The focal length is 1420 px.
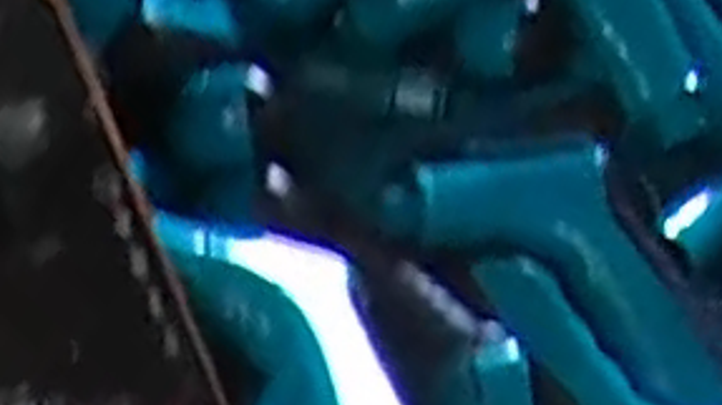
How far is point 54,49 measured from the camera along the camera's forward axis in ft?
1.36

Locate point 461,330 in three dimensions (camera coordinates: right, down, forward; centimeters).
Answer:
(3.2, 4.1, 45.6)

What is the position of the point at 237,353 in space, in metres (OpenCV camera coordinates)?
(-0.037, 0.045, 0.419)

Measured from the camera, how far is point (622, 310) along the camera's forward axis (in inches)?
19.66

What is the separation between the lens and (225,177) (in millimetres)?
505

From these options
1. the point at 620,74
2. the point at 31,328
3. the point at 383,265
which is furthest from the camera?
the point at 620,74

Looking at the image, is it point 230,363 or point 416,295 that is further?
point 416,295

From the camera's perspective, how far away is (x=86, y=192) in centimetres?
40.4

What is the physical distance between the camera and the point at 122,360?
0.39 metres

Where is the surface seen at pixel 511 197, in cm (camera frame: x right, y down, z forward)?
(5.3, -0.2, 50.3)

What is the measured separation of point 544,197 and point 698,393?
8.5 cm

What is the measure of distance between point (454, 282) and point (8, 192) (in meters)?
0.17

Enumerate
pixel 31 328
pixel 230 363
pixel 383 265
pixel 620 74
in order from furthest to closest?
pixel 620 74 > pixel 383 265 > pixel 230 363 > pixel 31 328

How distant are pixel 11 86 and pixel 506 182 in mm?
181

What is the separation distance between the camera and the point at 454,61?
567mm

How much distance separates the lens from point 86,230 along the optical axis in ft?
1.32

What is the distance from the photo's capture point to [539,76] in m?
0.57

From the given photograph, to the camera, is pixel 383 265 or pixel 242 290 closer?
pixel 242 290

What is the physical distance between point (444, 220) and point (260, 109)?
0.247 feet

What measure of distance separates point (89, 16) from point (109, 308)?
12.0 cm

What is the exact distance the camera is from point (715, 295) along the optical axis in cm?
53.1

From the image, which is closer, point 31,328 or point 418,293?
point 31,328

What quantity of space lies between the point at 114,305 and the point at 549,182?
174mm
